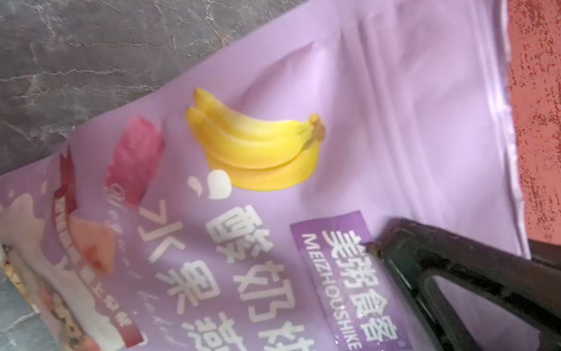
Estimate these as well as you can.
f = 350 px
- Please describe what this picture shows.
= A light purple food pouch printed with bananas and Chinese lettering lies at an angle beside a dark gripper, with a grey marbled surface and a reddish area visible around it.
- i need the depth for pixel column 445, row 9
Give it in m. Digits only.
= 0.077
- If you stretched a string from pixel column 526, row 276 straight to the soft lilac-purple plastic pouch at column 312, row 200, how long would it be (m)? Digits only.
= 0.060
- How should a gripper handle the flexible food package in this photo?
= Grip it gently by a flat edge, away from the loose contents, so that it is not crushed or torn.
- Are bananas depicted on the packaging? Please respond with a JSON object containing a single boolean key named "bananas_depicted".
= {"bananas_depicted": true}
- How far into the scene is the soft lilac-purple plastic pouch at column 312, row 200, counting from the camera (m)? Digits only.
= 0.106
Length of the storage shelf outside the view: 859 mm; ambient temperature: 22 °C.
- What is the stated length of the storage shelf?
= 859 mm
- Please report the distance between the lens and pixel column 22, row 75. Give it in m. Digits only.
= 0.224
